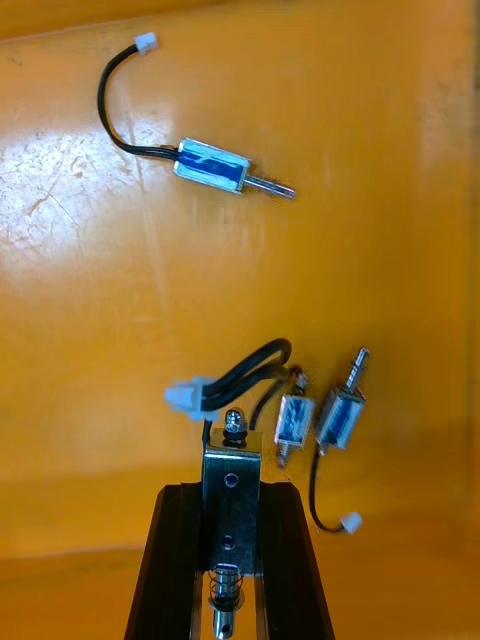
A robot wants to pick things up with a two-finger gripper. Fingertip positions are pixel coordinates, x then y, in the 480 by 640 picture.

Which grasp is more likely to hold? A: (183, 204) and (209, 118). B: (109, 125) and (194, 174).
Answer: A

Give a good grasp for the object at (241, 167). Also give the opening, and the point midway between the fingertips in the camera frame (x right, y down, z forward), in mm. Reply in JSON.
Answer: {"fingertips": [[193, 207], [216, 120]], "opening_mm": 38, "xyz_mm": [-12, -65, 176]}

